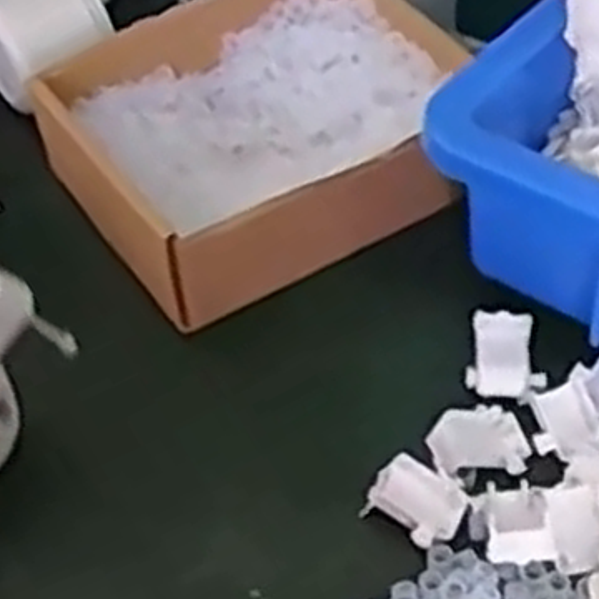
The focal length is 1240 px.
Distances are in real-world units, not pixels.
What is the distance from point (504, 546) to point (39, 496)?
0.535 feet

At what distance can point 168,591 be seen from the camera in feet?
1.356

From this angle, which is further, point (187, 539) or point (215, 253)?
point (215, 253)

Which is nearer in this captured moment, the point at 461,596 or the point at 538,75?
the point at 461,596

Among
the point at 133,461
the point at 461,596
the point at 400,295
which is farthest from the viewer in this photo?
the point at 400,295

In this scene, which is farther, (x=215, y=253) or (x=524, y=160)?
(x=215, y=253)

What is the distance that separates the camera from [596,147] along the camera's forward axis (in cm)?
46.0

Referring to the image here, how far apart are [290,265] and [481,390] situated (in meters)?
0.097

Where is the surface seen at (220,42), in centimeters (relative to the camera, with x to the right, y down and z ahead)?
(-3.7, -12.0, 57.9)

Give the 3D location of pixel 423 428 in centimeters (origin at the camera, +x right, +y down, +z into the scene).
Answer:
(4.6, 4.7, 45.5)

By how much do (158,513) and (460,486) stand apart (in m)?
0.106

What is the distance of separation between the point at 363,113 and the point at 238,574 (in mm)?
227

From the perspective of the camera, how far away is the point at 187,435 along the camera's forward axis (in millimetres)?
463

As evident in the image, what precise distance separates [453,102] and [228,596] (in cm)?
19.8

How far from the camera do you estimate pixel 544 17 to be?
489mm

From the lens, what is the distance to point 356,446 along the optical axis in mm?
451

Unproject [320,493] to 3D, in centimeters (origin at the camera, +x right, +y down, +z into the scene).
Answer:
(0.7, 6.8, 44.0)

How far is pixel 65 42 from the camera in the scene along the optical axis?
0.559m

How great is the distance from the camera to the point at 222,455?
45.3 cm

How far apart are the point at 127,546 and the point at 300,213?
0.480 ft

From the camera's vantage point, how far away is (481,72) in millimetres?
476

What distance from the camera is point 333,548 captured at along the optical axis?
1.401 ft

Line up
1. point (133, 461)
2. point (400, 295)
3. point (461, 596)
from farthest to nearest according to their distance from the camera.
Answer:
point (400, 295)
point (133, 461)
point (461, 596)
